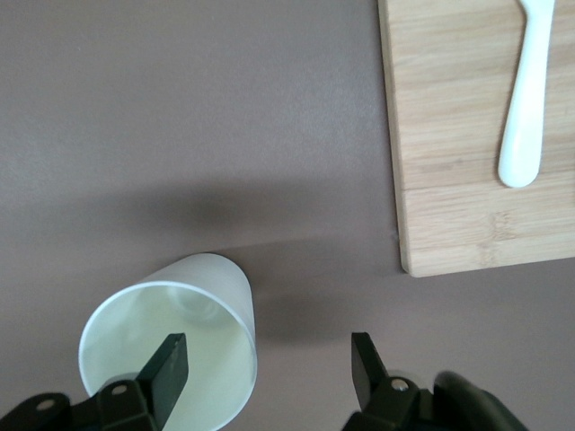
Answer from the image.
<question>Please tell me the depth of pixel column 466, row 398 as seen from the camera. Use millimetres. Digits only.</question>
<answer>98</answer>
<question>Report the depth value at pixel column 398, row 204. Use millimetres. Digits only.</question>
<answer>214</answer>
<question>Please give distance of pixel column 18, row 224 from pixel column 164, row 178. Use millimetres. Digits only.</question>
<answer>98</answer>
